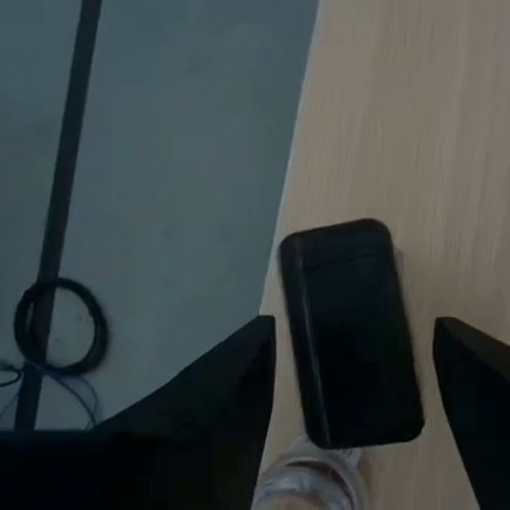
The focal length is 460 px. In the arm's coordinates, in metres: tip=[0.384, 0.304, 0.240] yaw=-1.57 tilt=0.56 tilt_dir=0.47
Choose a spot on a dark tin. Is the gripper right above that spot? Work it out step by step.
Dark tin: pixel (350, 333)
Going straight down, the gripper lands at: (361, 339)
Offset right in the image: about -0.003 m
Offset up in the image: about 0.001 m
Image right, in the arm's axes = (cos(yaw), sin(yaw)) = (cos(-1.57), sin(-1.57)) = (0.001, -1.000)
Image up, in the arm's axes = (-sin(yaw), cos(yaw)) = (1.000, 0.001)
Move = offset right * image right + offset up * image up = -0.003 * (0.001, -1.000) + 0.001 * (1.000, 0.001) = (0.001, 0.003) m
Goal = tip + move = (0.384, 0.304) + (0.001, 0.003) = (0.385, 0.307) m
Length of the move = sqrt(0.001^2 + 0.003^2) = 0.003 m
Lined up (within 0.02 m)? 0.003 < 0.02, so yes
